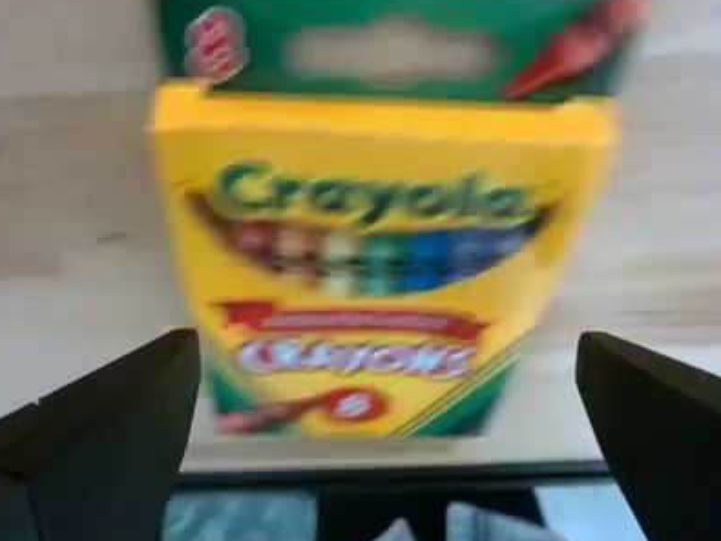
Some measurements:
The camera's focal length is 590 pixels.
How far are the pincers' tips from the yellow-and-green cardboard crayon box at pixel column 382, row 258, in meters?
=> 0.019 meters away.
